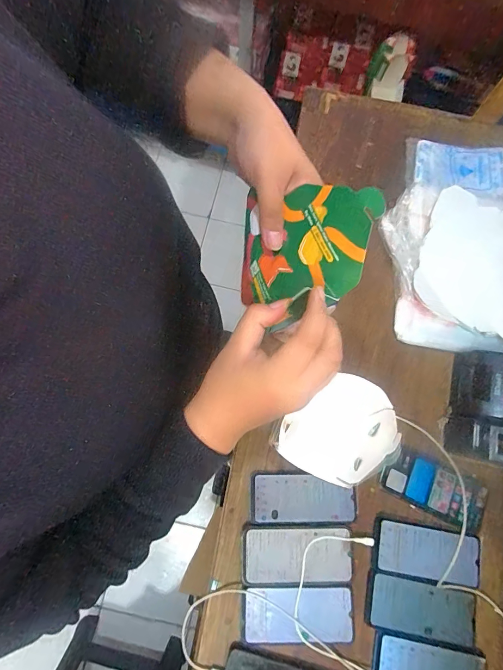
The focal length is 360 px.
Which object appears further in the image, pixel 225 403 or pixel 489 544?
pixel 489 544

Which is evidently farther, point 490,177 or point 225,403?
point 490,177

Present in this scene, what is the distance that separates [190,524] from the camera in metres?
1.22

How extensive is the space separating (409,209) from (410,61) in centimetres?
90.3

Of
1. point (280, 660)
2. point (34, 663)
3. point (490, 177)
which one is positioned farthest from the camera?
point (34, 663)

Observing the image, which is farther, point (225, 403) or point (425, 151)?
point (425, 151)

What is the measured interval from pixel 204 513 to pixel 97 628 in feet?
1.45

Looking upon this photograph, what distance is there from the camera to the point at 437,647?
50.7 cm

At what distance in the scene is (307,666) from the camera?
1.640 ft

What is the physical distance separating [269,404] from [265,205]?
154 millimetres

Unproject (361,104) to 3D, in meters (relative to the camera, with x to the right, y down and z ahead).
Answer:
(0.224, -0.472, 0.734)

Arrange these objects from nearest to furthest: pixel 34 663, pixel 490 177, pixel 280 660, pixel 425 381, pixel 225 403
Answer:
pixel 225 403 < pixel 280 660 < pixel 425 381 < pixel 490 177 < pixel 34 663

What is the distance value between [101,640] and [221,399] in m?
1.24

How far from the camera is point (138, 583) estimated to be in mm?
1206

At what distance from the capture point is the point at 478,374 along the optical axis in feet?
1.89

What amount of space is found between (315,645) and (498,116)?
96.4 cm

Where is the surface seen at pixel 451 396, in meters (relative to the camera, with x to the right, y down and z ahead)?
(0.328, 0.101, 0.590)

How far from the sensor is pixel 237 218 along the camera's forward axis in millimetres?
1438

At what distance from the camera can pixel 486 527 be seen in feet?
1.82

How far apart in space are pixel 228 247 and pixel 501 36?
3.326 feet

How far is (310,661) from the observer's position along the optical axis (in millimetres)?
501

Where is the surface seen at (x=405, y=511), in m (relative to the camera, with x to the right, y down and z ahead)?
(0.239, 0.273, 0.556)

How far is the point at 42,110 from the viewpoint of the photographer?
30.0cm
